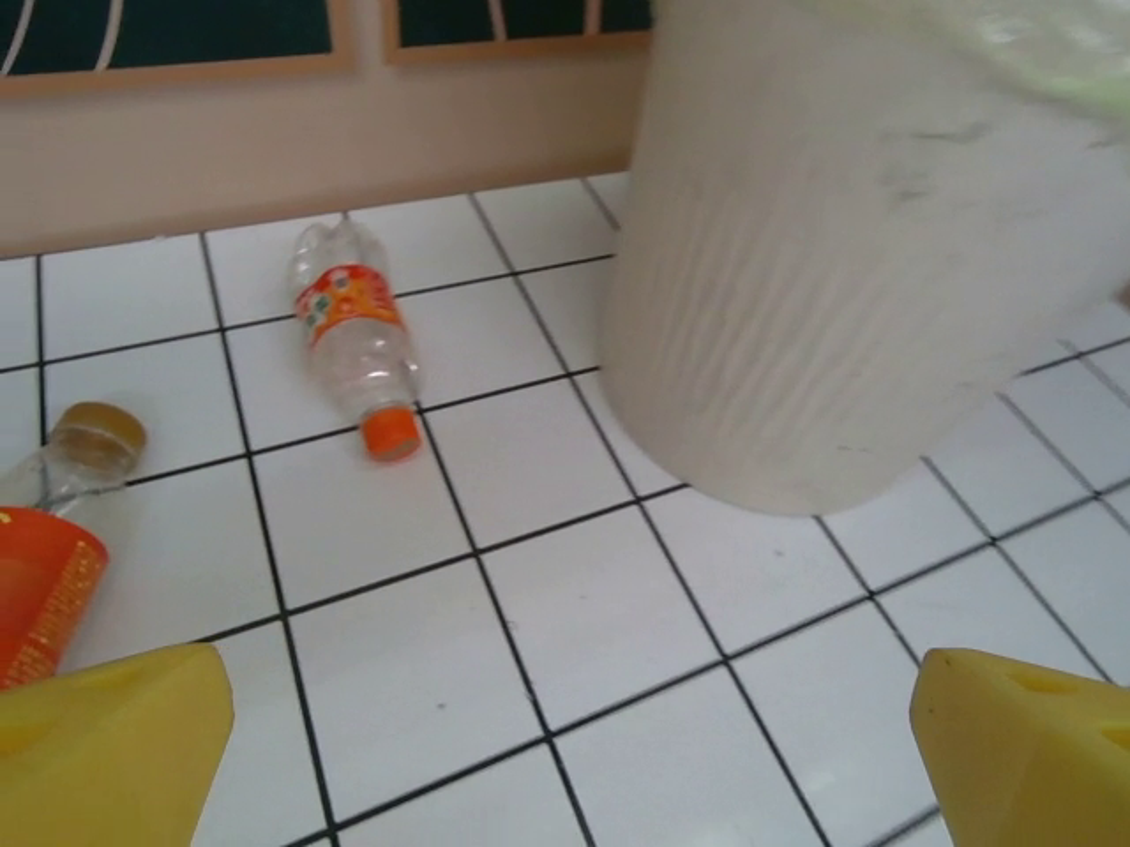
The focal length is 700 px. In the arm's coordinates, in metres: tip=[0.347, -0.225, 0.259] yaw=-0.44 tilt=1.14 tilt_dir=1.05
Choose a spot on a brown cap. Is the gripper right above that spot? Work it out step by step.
Brown cap: pixel (80, 442)
Going straight down, the gripper lands: below the image
Gap right in the image ≈ -0.211 m
Gap up in the image ≈ 0.177 m
Image right, in the arm's axes = (cos(yaw), sin(yaw)) = (cos(-0.44), sin(-0.44)) = (0.905, -0.426)
Image up, in the arm's axes = (-sin(yaw), cos(yaw)) = (0.426, 0.905)
Move = gap right * image right + gap up * image up = -0.211 * (0.905, -0.426) + 0.177 * (0.426, 0.905) = (-0.116, 0.250) m
Target = tip + move = (0.347, -0.225) + (-0.116, 0.250) = (0.231, 0.025) m
Distance to move = sqrt((-0.116)^2 + 0.250^2) = 0.276 m
Lined up (within 0.02 m)? 0.276 >= 0.02, so no
